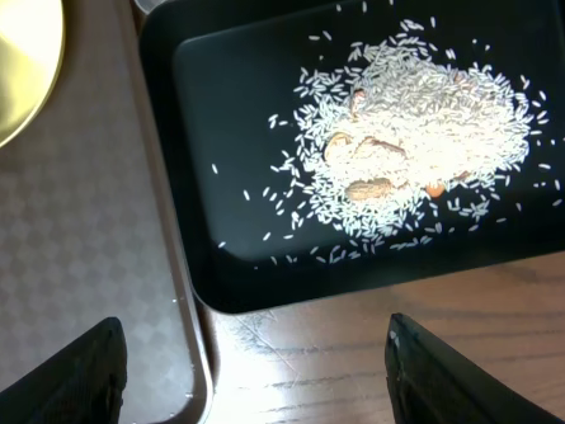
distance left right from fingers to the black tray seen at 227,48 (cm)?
left: 1.5cm
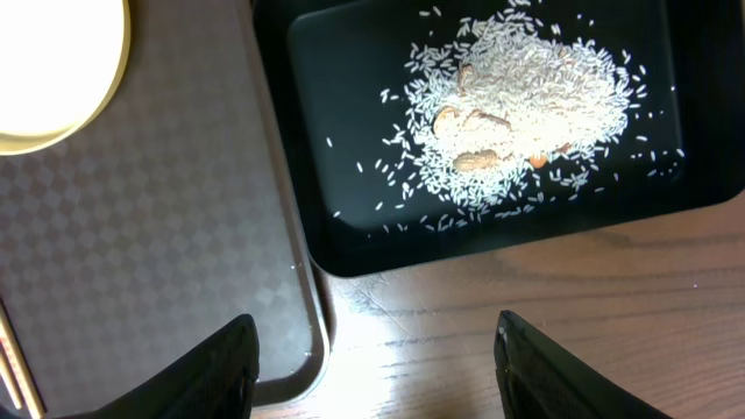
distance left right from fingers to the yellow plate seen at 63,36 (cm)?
left: 21.7cm
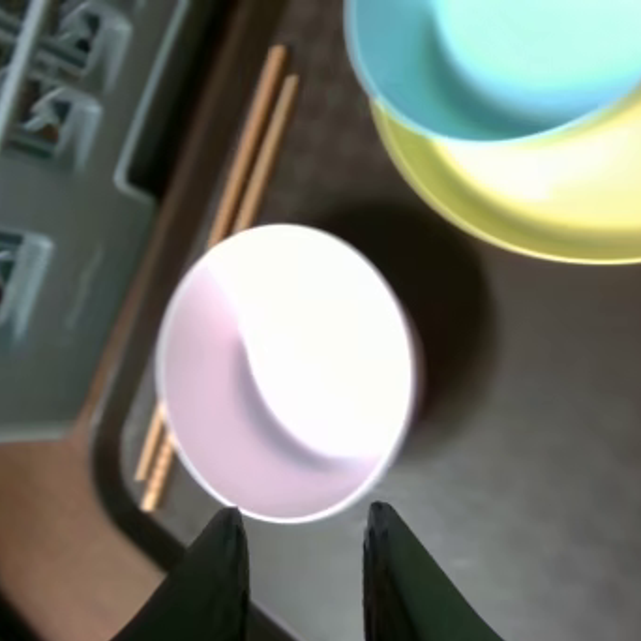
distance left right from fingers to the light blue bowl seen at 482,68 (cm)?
right: 7.6cm
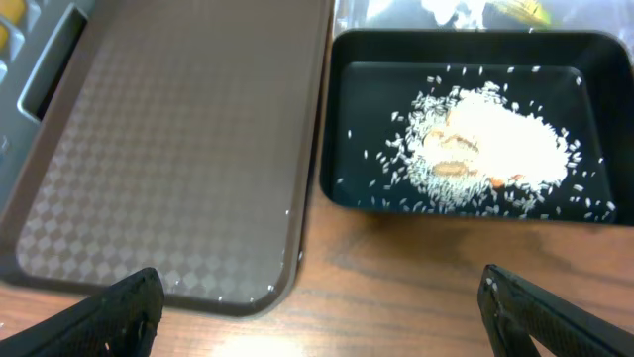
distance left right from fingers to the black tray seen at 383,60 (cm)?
right: 7.4cm
